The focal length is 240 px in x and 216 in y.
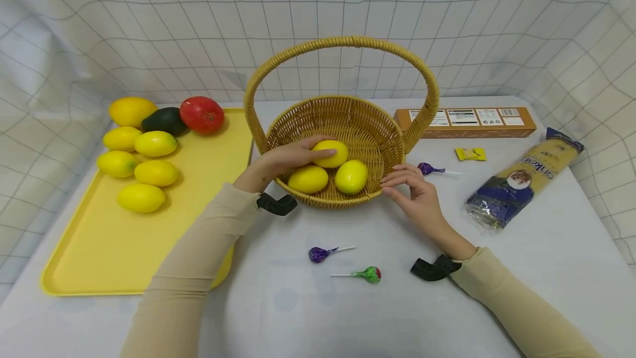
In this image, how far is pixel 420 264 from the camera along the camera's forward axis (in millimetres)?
371

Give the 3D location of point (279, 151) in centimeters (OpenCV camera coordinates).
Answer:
(-7.5, -4.7, 36.6)

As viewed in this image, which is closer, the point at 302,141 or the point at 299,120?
the point at 302,141

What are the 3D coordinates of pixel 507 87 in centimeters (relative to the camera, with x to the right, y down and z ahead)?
(43.5, -24.8, 57.8)

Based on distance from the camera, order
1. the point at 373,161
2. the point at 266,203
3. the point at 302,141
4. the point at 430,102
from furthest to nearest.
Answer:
the point at 373,161, the point at 302,141, the point at 266,203, the point at 430,102

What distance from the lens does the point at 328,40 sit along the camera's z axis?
0.228 m

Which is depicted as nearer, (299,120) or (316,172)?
(316,172)

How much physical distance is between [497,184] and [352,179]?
0.860 ft

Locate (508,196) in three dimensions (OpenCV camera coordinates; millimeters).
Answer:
(314, 33, 415)

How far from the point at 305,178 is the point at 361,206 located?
4.89 inches

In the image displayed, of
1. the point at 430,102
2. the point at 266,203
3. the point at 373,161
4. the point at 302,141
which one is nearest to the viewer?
the point at 430,102

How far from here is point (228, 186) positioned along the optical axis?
33.5 cm

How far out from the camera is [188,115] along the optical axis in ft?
1.560

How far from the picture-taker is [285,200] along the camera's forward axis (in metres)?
0.372

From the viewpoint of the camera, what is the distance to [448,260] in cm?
36.4

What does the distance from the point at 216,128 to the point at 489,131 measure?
0.582 meters

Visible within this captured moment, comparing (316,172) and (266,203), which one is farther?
(316,172)

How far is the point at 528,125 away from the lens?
1.626ft

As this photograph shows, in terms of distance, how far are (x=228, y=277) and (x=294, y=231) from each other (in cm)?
13.1

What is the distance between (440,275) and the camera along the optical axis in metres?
0.363

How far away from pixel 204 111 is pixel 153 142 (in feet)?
0.392

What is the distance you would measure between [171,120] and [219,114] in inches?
3.98

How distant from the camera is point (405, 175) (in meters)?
0.364
